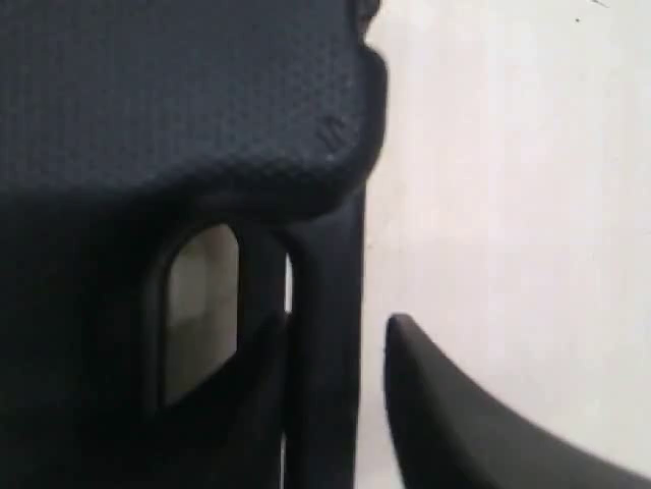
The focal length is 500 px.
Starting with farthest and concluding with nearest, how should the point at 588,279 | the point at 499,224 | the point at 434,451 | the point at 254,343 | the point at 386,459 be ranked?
the point at 588,279
the point at 499,224
the point at 386,459
the point at 254,343
the point at 434,451

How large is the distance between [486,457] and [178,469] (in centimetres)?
3.7

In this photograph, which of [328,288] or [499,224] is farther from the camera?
[499,224]

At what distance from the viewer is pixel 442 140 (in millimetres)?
234

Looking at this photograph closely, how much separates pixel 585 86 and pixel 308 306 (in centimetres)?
24.8

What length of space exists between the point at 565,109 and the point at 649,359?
17.6cm

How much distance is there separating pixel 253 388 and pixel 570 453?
46 millimetres

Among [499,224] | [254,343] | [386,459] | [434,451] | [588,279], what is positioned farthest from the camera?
[588,279]

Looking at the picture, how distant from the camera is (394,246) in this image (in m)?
0.22

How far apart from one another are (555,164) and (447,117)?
0.08m

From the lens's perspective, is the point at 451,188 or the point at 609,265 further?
the point at 609,265

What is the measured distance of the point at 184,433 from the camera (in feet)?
0.22

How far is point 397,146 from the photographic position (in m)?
0.22

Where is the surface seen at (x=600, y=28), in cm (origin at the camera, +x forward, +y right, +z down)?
(28.9, 15.8, -11.2)

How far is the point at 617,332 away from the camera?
0.31 m

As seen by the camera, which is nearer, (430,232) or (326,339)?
(326,339)

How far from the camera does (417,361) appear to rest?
0.304 feet

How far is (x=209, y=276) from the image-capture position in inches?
6.78

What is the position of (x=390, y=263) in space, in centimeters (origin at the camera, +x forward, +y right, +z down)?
(21.9, 2.9, 1.7)

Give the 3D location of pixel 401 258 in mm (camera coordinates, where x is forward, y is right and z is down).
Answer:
(222, 34, 15)

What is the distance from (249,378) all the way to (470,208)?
18.3cm

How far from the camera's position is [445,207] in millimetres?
235

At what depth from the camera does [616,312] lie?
307 millimetres
